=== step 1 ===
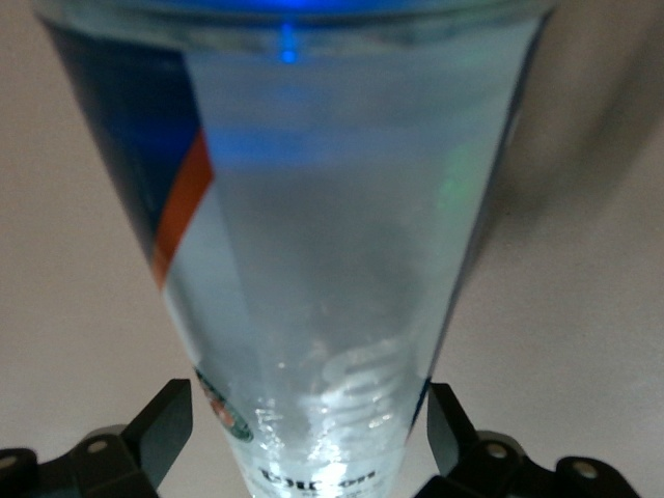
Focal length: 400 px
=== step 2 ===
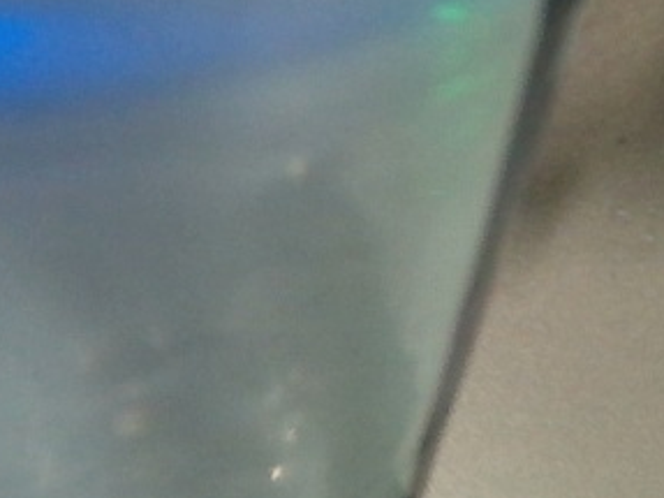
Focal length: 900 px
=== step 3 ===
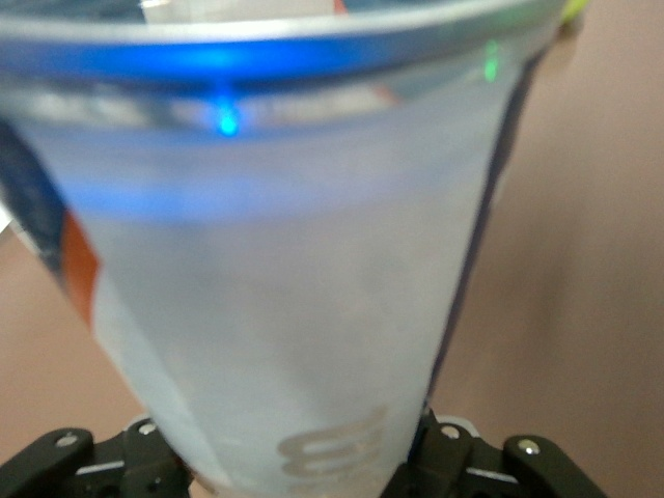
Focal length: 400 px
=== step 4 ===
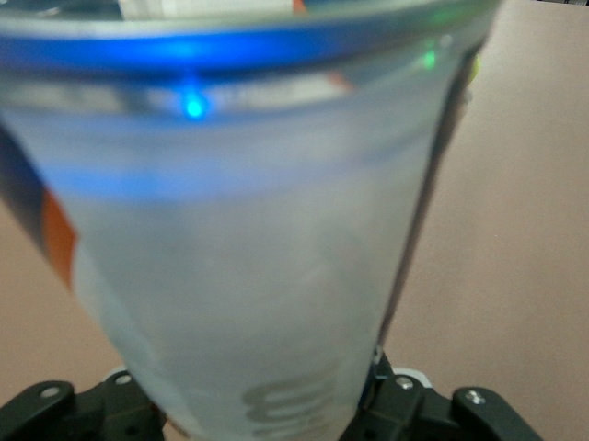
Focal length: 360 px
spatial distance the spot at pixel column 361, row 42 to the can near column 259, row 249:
21 centimeters.
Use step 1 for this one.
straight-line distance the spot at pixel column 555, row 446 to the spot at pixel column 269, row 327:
24 centimeters.
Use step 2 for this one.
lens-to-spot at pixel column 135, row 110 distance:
11 centimeters.
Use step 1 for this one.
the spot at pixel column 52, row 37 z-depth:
10 centimeters.
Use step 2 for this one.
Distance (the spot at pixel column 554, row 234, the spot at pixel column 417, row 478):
8 centimeters.
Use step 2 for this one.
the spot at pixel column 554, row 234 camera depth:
14 centimeters.
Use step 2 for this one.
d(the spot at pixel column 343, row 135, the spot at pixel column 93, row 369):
5 centimeters.
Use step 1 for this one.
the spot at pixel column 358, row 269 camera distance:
12 centimeters.
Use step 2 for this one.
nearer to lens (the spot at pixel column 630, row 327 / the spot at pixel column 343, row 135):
The spot at pixel column 343, row 135.
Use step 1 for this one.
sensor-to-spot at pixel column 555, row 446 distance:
26 centimeters.
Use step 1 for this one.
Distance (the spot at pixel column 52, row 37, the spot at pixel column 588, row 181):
16 centimeters.
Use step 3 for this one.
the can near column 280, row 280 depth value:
9 centimeters.
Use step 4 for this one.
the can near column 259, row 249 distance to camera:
14 centimeters.
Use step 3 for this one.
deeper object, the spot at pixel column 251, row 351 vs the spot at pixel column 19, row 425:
The spot at pixel column 19, row 425.
